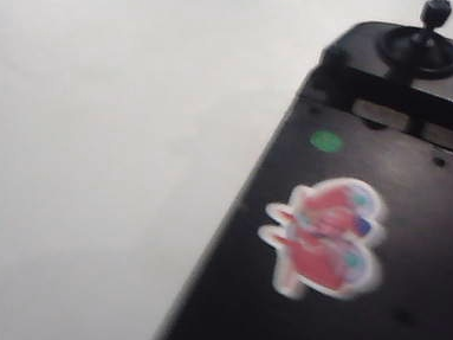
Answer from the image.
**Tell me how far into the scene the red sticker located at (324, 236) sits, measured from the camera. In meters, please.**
Around 0.160 meters.

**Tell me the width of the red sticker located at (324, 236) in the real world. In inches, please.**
Around 1.5 inches.

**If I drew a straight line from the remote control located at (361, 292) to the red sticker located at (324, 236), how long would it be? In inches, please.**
Around 0.7 inches.

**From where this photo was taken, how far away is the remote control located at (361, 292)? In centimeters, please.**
Around 14.9 centimeters.

